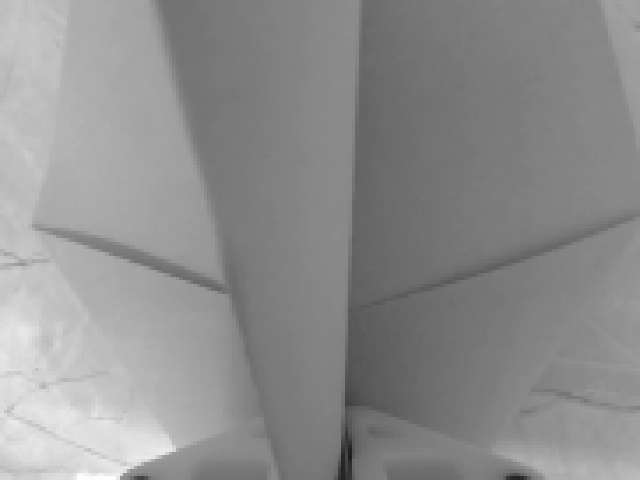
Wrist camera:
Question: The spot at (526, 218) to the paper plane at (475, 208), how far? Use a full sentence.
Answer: The real-world distance between the spot at (526, 218) and the paper plane at (475, 208) is approximately 8 millimetres.

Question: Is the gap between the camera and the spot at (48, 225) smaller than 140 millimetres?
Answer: Yes

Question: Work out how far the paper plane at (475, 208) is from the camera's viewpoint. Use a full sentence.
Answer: The camera sees the paper plane at (475, 208) at a depth of 76 millimetres.

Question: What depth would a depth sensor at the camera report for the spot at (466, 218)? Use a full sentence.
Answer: From where the picture was taken, the spot at (466, 218) is about 77 millimetres away.

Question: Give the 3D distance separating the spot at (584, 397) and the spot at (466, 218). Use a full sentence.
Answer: The straight-line distance between the spot at (584, 397) and the spot at (466, 218) is 40 millimetres.

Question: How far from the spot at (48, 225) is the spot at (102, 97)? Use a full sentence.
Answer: As the crow flies, the spot at (102, 97) to the spot at (48, 225) is 28 millimetres.

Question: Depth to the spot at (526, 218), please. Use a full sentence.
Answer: The spot at (526, 218) appears at a camera distance of 75 millimetres.

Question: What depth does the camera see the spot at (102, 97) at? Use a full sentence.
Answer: The distance between the lens and the spot at (102, 97) is 81 millimetres.

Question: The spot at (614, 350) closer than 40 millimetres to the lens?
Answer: No

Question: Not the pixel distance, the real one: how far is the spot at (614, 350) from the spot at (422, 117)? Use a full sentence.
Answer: From the spot at (614, 350) to the spot at (422, 117) it is 52 millimetres.

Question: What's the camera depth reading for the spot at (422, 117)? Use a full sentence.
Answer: The estimated depth of the spot at (422, 117) from the camera is 74 millimetres.

